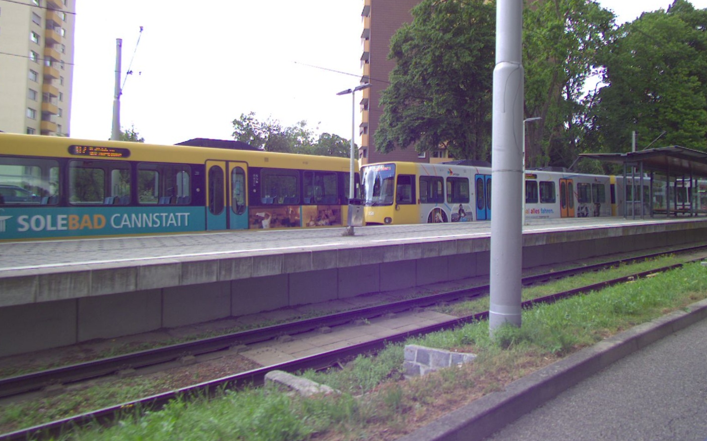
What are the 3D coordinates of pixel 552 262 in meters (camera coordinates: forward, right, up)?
(15.52, 6.09, -1.24)

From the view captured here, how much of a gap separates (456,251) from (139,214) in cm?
829

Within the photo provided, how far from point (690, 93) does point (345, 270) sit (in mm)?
49301

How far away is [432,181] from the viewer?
2437 centimetres

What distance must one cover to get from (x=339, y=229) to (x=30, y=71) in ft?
250

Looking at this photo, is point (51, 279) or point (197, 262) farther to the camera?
point (197, 262)

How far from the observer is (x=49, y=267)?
6182mm

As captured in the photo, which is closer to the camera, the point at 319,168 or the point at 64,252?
the point at 64,252

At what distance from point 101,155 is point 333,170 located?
7.73m

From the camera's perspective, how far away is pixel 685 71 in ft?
152

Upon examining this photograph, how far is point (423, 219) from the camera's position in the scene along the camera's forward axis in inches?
808

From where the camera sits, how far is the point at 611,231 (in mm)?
17080

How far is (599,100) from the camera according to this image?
141ft

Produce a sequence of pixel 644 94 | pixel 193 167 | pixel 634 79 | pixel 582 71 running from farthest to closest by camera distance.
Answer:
pixel 644 94, pixel 634 79, pixel 582 71, pixel 193 167

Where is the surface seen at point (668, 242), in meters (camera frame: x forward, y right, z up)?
(22.41, 13.79, -0.90)

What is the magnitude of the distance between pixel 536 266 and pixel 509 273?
1.94 metres

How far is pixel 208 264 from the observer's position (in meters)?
7.34

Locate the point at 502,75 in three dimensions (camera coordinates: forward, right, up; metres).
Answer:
(5.36, 1.61, 1.52)

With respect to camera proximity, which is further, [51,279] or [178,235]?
[178,235]

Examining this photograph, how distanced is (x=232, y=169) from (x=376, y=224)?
5.61 meters

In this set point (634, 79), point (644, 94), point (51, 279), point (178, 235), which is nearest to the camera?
point (51, 279)

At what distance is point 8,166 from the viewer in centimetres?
1092

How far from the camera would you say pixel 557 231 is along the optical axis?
47.9 ft
